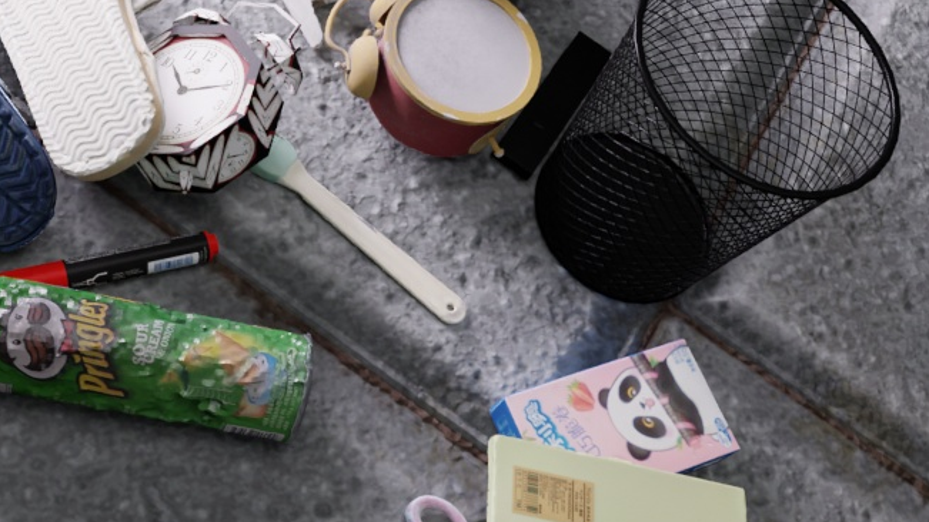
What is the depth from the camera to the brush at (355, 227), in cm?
92.6
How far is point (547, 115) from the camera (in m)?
1.016
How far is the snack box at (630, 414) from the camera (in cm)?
89.4
